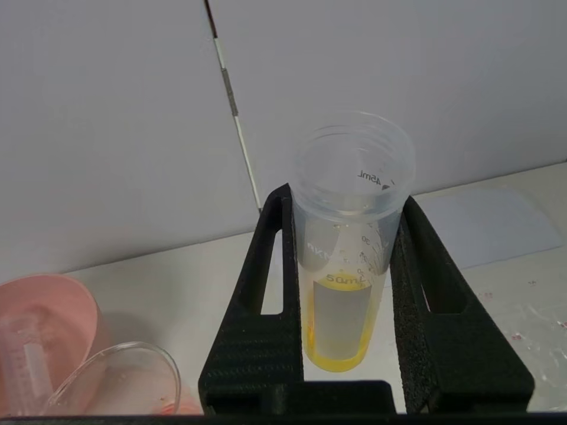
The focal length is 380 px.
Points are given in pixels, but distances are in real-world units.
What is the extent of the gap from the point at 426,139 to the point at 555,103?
15.3cm

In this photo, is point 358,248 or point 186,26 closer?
point 358,248

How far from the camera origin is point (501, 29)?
334 millimetres

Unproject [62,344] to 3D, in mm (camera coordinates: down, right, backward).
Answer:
(123, -205, -368)

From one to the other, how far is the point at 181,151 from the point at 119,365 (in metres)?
0.194

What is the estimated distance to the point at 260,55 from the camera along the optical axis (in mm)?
321

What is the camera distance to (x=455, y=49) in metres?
0.341

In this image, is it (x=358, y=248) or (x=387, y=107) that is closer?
(x=358, y=248)

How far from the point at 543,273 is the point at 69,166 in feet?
1.542

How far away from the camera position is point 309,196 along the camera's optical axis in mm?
99

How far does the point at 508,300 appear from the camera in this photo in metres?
0.353

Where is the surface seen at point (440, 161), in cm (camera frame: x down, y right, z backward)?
(-6.0, 18.6, -43.7)

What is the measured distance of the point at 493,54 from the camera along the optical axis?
1.148 feet

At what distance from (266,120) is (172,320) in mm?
222

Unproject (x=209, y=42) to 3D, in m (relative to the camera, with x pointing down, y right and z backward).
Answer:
(-0.136, -0.058, -0.307)

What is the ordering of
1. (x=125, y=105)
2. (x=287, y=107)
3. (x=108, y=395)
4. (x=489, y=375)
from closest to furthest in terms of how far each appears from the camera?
(x=489, y=375) → (x=108, y=395) → (x=125, y=105) → (x=287, y=107)

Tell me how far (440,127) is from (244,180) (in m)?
0.221

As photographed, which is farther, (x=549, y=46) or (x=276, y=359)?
(x=549, y=46)

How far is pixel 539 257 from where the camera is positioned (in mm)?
380

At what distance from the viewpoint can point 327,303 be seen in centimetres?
12.1

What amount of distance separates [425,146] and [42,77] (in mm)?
364

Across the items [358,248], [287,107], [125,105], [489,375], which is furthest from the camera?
[287,107]

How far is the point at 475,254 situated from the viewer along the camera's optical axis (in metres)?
0.394
